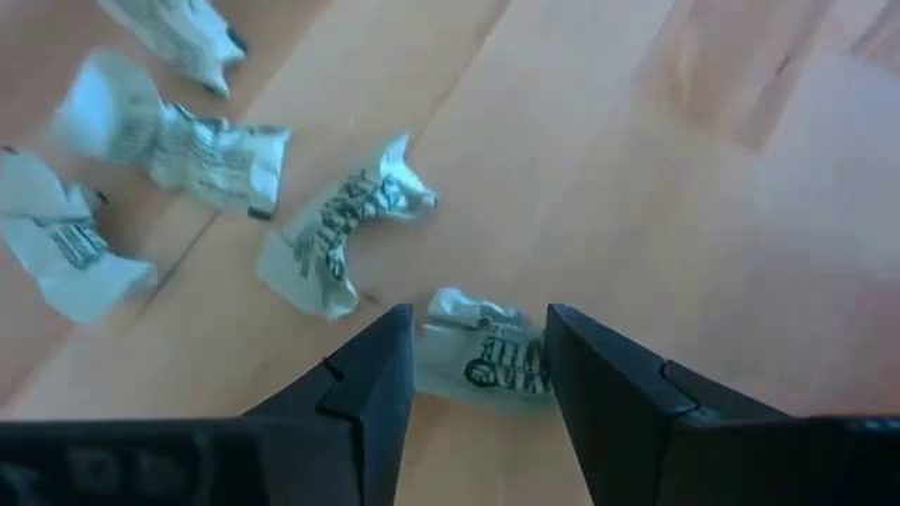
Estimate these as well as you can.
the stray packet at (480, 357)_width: 29 mm
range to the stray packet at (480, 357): 103 mm
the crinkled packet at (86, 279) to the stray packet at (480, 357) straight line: 90 mm
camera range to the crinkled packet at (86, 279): 101 mm
